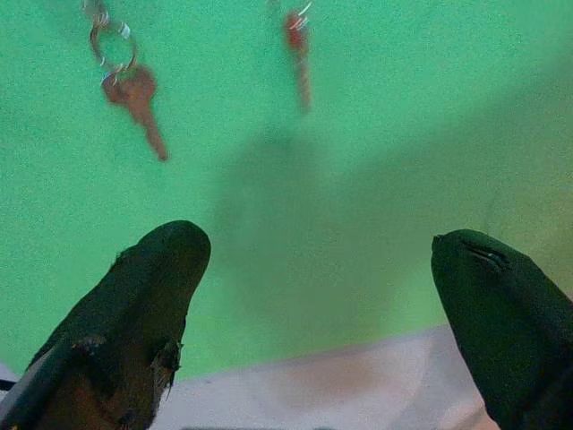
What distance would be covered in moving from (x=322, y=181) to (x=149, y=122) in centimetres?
9.8

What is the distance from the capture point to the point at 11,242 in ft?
0.699

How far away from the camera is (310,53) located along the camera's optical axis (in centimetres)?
17.1

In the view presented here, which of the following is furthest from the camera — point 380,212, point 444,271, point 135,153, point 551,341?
point 380,212

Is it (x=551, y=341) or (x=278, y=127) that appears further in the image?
(x=278, y=127)

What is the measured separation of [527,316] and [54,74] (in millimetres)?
195

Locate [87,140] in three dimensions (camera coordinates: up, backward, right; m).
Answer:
(0.037, -0.182, -0.101)

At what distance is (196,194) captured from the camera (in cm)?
20.8

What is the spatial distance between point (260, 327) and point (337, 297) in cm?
6.4

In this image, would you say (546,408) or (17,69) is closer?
(546,408)

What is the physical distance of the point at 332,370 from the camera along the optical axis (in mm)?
333

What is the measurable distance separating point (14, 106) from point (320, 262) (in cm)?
18.8

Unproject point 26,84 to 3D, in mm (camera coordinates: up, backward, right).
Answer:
(58, -164, -119)

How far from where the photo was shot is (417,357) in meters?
0.337

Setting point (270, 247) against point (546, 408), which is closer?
point (546, 408)

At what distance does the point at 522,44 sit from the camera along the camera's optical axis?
182 millimetres

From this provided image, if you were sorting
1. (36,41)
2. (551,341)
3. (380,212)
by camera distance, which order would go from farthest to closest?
(380,212), (36,41), (551,341)

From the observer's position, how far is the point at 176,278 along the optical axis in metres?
0.081

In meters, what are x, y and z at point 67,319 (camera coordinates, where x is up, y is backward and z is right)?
(-0.019, -0.064, -0.039)

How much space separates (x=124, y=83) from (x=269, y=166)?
8.1 centimetres

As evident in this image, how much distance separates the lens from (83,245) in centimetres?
21.9

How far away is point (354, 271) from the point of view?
10.15 inches
